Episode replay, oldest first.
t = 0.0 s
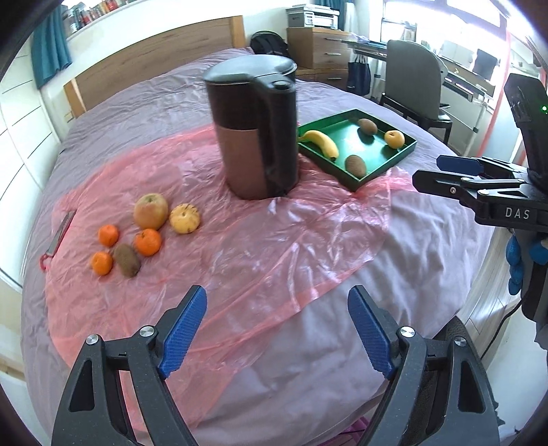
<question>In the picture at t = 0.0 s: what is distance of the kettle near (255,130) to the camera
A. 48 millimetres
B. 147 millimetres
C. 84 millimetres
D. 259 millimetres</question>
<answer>D</answer>
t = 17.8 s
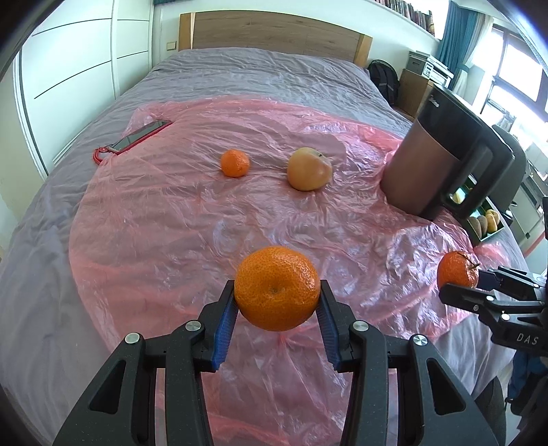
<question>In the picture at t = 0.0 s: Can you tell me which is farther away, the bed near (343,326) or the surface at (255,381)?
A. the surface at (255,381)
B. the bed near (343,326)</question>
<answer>B</answer>
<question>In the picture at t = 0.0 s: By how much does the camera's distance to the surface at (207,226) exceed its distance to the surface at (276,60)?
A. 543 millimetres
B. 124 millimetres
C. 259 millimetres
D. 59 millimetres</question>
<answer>B</answer>
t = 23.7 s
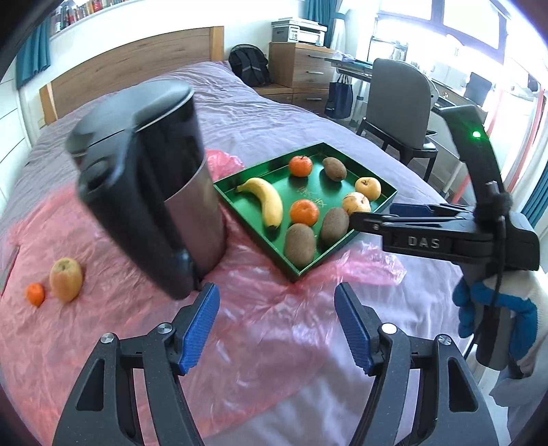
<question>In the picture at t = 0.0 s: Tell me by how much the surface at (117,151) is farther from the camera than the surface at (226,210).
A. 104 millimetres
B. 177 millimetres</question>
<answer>B</answer>
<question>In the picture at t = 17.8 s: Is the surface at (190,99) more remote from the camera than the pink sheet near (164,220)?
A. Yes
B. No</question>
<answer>A</answer>
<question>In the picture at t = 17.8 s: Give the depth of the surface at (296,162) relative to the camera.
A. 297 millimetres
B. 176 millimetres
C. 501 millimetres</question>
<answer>A</answer>
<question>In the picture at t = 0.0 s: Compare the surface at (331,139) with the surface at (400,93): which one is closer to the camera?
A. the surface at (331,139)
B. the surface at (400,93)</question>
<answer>A</answer>
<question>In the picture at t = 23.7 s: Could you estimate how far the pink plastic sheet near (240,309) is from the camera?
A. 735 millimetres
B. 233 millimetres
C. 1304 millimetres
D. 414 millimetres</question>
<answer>B</answer>
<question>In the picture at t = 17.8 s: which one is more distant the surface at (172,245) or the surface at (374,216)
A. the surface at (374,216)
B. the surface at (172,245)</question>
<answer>A</answer>
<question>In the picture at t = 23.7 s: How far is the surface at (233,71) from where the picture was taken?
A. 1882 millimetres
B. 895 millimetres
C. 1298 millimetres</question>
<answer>C</answer>
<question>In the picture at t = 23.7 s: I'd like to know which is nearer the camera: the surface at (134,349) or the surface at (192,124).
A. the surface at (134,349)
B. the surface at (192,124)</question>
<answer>A</answer>
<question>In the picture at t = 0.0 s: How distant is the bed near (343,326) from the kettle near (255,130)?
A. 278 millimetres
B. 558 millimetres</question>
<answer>A</answer>
